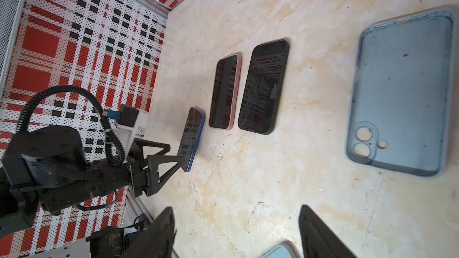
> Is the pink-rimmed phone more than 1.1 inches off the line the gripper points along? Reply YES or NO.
NO
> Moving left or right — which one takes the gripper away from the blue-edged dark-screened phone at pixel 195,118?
Right
